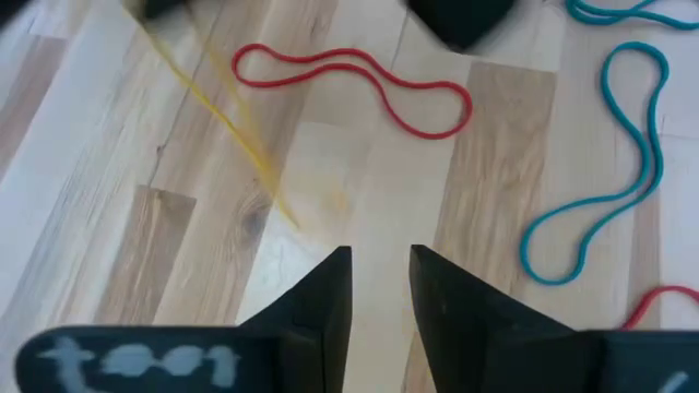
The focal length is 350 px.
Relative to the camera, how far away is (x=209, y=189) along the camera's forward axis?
0.658 ft

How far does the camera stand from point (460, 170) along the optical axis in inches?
7.31

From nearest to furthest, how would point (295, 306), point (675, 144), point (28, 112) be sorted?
point (295, 306)
point (675, 144)
point (28, 112)

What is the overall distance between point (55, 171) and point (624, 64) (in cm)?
33.6

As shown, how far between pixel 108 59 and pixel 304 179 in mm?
164

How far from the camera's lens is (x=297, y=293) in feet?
0.24

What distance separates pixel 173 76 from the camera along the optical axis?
0.732ft

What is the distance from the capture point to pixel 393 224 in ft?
0.60

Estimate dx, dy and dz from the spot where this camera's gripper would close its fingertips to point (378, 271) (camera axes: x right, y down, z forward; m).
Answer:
(0.003, 0.017, 0.068)

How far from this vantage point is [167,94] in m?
0.22

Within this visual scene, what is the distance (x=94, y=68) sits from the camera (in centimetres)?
23.3

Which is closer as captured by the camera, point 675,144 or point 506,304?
point 506,304

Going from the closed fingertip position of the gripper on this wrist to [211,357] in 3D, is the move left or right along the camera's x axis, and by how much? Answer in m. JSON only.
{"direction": "left", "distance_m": 0.024}

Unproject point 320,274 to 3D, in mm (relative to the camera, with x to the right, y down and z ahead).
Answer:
(-7, 18, 84)

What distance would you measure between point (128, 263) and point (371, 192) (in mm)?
141

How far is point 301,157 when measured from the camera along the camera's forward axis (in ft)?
0.65

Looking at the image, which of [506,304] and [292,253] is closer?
[506,304]

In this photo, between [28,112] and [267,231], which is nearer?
[267,231]

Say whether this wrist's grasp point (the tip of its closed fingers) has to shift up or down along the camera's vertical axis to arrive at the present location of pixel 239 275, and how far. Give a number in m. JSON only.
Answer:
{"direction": "down", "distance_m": 0.021}

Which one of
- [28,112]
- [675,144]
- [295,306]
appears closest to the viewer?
[295,306]

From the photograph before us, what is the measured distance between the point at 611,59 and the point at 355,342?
0.20m

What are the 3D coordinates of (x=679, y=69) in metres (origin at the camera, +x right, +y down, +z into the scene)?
(0.173, -0.069, 0.185)

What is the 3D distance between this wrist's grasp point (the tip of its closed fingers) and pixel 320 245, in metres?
0.08

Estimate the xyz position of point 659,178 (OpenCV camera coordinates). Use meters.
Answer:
(0.151, -0.011, 0.172)

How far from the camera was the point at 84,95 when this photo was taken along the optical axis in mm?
228

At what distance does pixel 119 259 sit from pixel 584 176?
252mm

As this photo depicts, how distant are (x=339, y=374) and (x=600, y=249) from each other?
0.15m
